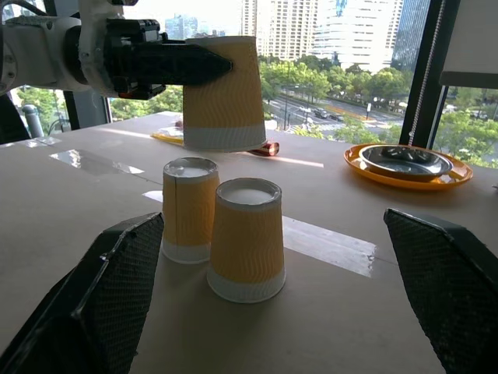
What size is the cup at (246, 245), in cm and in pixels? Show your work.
Real size ≈ 10.3 cm
Edges: (246, 178), (246, 302)
Size in pixels = 302 − 178 = 124 px
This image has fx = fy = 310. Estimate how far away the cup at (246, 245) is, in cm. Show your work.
Depth = focal length × real size ÷ size in pixels = 310 × 10.3 ÷ 124 = 25.8 cm
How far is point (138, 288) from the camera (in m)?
0.08
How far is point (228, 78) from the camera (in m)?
0.24
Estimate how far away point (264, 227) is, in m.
0.24
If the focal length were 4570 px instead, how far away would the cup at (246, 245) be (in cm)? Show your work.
Depth = focal length × real size ÷ size in pixels = 4570 × 10.3 ÷ 124 = 379.6 cm
